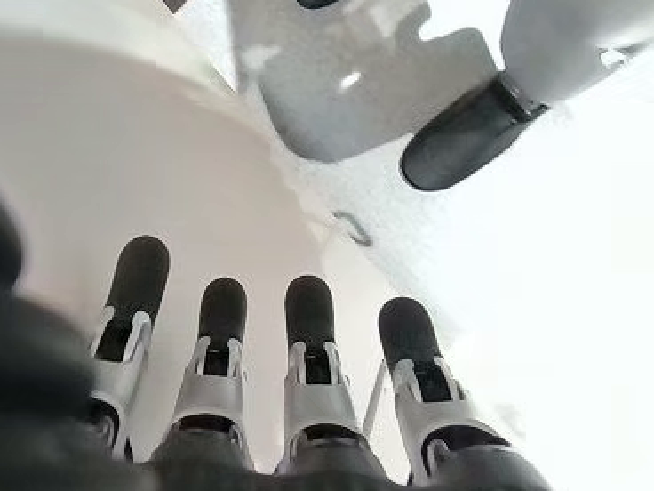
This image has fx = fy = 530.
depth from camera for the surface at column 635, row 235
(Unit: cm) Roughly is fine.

Maybe 53 cm.

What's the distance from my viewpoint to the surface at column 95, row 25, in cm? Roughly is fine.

Roughly 30 cm.

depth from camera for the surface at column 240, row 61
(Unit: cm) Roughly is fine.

The surface at column 240, row 61 sits about 57 cm away.

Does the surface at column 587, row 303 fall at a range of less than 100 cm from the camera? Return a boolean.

true

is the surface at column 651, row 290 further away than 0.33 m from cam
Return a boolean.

true

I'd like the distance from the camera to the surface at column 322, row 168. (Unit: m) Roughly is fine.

I'd estimate 0.56 m.

